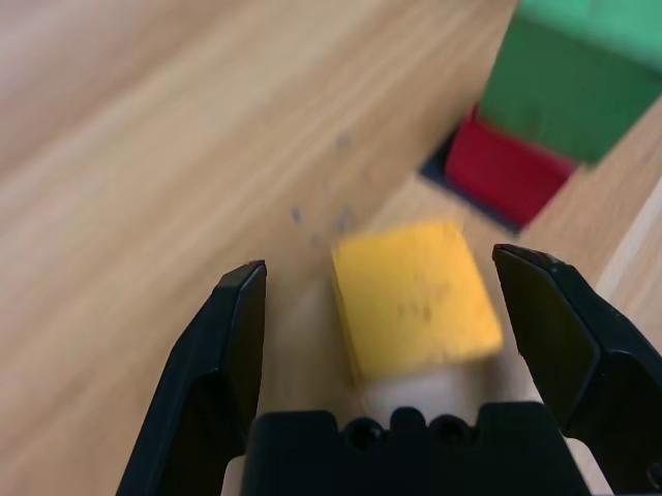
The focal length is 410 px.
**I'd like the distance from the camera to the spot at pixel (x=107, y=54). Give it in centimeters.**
About 21.4 cm

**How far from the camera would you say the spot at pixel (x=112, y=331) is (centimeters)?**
About 15.0 cm

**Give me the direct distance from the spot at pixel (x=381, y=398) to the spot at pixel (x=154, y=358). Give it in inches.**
About 3.2 in

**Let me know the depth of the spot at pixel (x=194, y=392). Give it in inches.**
About 2.9 in

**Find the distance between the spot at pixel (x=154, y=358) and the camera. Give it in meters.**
About 0.146 m

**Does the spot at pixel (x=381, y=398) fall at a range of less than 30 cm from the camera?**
Yes

